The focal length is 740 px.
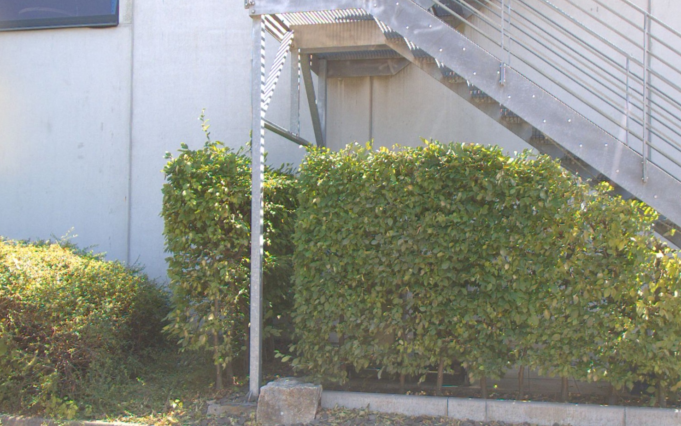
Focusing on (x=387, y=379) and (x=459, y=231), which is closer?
(x=459, y=231)

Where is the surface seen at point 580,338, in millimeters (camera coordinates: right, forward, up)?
(1773, 5421, -879)

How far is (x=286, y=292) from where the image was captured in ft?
23.6

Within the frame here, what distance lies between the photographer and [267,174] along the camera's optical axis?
680 centimetres

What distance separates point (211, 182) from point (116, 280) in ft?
4.50

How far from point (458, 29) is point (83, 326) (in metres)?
3.78

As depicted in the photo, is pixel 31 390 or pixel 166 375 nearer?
pixel 31 390

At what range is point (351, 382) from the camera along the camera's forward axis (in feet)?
21.0

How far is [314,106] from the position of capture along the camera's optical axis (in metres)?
7.92

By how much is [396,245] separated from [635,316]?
185 centimetres

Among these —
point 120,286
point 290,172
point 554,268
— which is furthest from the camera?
point 290,172

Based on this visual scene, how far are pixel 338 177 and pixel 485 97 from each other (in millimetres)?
1668

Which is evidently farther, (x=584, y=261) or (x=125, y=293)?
(x=125, y=293)

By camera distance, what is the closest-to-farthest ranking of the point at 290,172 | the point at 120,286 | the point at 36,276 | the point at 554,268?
the point at 554,268 < the point at 36,276 < the point at 120,286 < the point at 290,172

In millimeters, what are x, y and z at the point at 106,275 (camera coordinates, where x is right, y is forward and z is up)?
(-2069, 6650, -523)

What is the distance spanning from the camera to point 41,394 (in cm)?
619

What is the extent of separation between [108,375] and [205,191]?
5.76 ft

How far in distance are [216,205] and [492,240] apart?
7.25 ft

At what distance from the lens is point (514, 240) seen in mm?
5453

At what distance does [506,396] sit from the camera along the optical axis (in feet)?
18.7

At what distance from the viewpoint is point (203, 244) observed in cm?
634

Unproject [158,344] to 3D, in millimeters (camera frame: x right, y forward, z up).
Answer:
(-1783, 7336, -1231)

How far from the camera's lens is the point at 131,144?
8802 mm
